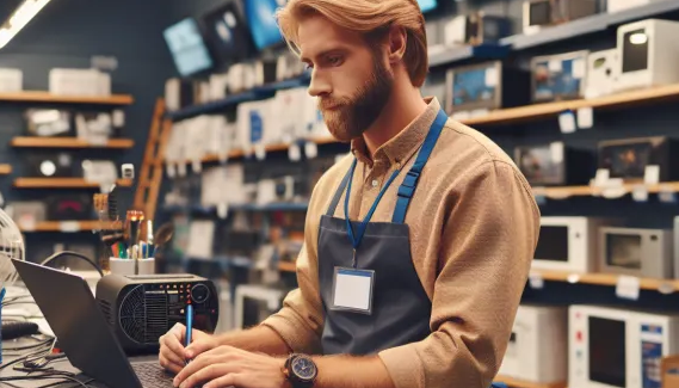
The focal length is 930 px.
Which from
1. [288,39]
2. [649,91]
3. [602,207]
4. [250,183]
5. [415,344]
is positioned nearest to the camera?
[415,344]

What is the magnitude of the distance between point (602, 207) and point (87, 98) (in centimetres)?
553

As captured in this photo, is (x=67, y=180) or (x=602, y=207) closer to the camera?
(x=602, y=207)

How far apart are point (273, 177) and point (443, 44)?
2392mm

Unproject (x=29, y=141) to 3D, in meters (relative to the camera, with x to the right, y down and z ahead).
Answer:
(-2.86, -0.48, 8.53)

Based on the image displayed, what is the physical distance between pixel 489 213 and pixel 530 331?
2.87 metres

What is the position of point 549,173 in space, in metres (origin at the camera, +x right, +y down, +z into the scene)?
(1.02, -0.10, 4.54)

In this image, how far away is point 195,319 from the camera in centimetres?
215

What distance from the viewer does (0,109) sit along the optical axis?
28.9 feet

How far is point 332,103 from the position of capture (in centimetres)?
179

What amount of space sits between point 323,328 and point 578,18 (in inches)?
118

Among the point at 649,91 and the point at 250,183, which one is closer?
the point at 649,91

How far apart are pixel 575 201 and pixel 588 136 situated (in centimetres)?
34

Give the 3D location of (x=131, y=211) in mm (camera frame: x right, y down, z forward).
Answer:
(-626, 54, 2799)

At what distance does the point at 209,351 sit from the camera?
1654 mm

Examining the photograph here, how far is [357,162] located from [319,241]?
19cm

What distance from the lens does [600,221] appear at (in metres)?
4.33

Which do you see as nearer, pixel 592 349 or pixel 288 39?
pixel 288 39

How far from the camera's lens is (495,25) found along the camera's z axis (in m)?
4.97

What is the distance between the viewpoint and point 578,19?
177 inches

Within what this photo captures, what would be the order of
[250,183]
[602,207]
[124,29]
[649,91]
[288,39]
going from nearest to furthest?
[288,39] → [649,91] → [602,207] → [250,183] → [124,29]

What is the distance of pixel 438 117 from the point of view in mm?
1864

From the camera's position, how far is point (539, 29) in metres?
4.59
